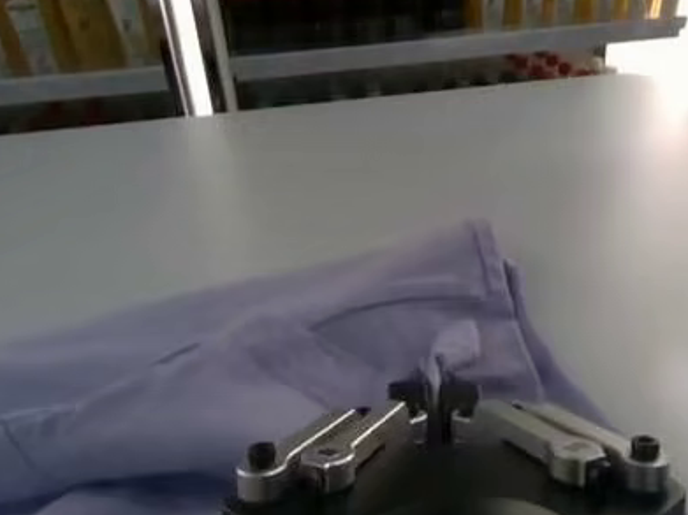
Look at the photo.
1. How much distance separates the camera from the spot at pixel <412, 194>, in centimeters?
38.3 cm
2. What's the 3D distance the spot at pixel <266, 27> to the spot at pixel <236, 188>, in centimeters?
71.2 cm
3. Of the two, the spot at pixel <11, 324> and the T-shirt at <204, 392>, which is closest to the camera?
the T-shirt at <204, 392>
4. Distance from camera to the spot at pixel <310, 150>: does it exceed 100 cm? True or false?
false
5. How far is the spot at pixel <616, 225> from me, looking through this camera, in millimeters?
329 mm
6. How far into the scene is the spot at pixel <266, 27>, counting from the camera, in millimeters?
1029 mm
